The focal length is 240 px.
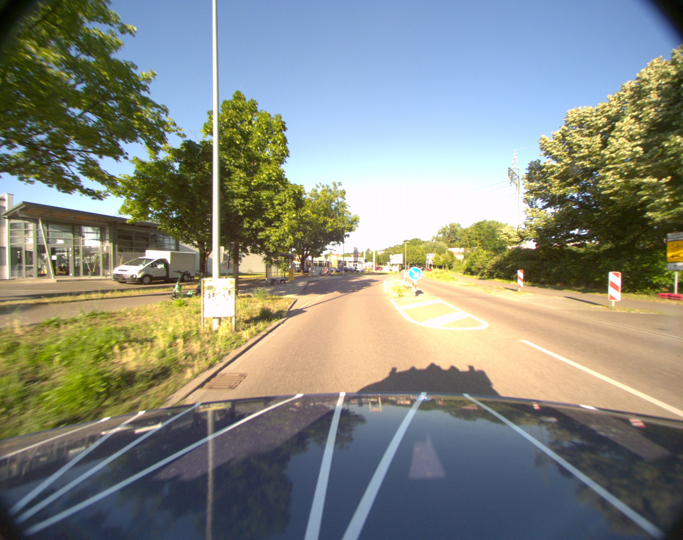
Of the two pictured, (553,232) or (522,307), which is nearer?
(522,307)

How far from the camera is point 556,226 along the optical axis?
15281 millimetres

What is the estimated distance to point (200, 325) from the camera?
258 inches

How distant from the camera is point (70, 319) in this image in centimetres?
592

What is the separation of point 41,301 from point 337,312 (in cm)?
1170

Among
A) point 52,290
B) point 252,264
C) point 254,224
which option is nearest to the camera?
point 254,224

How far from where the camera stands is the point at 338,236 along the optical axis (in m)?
38.8

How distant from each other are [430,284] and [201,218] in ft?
58.2

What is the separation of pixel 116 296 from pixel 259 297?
7.12 metres

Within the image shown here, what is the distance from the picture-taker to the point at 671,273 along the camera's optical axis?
1062 centimetres

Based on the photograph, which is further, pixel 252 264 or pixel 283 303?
pixel 252 264

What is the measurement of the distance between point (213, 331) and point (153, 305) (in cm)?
539

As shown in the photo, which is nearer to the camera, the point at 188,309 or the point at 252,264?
the point at 188,309

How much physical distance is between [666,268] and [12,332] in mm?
21679

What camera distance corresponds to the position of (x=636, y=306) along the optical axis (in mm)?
9223

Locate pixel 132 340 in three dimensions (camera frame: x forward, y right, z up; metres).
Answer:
(5.11, -4.48, -1.44)

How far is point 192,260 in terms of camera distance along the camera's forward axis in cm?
2027

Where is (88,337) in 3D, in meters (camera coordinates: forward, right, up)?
(4.93, -5.22, -1.34)

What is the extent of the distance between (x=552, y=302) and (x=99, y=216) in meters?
27.6

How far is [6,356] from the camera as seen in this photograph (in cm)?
388

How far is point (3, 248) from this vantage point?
16883 millimetres

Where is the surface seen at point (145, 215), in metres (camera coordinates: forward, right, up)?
(15.42, -12.72, 3.67)

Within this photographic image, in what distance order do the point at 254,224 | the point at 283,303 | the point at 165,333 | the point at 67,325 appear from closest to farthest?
the point at 165,333, the point at 67,325, the point at 254,224, the point at 283,303
